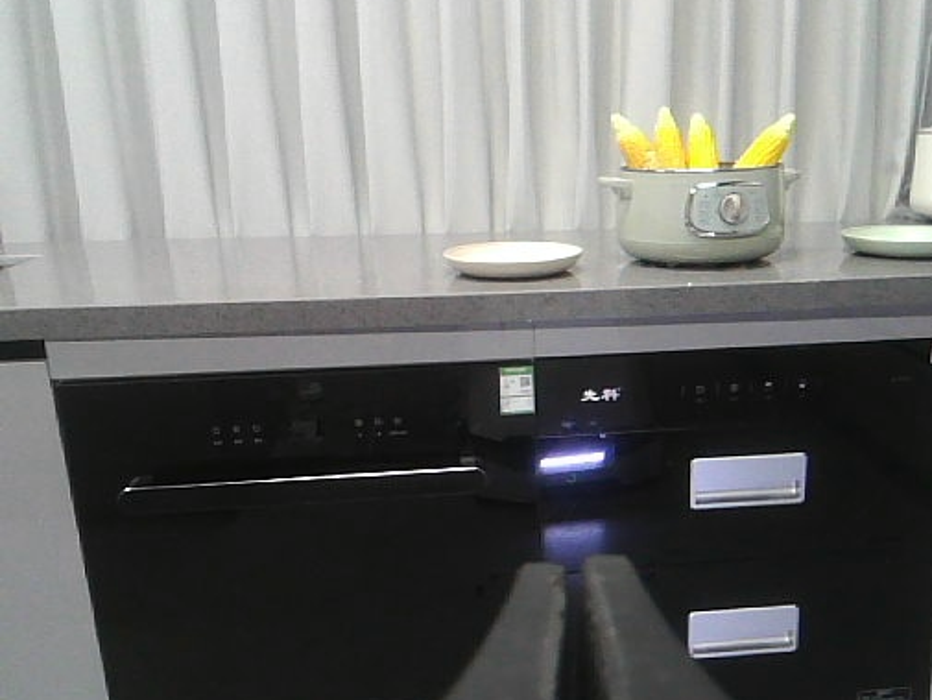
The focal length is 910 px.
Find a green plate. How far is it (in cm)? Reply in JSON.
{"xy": [908, 239], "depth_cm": 140.8}
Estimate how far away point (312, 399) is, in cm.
114.4
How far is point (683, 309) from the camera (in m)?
1.16
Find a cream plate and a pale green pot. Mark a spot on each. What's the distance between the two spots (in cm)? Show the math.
Cream plate: pixel (512, 259), depth ≈ 130.2 cm
Pale green pot: pixel (702, 217), depth ≈ 122.0 cm
Gap in the image plane ≈ 26.3 cm
Depth gap = 130.2 − 122.0 = 8.2 cm
Total distance = √(gap in the image plane² + depth gap²) = √(26.3² + 8.2²) = 27.5 cm
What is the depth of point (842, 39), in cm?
170.8
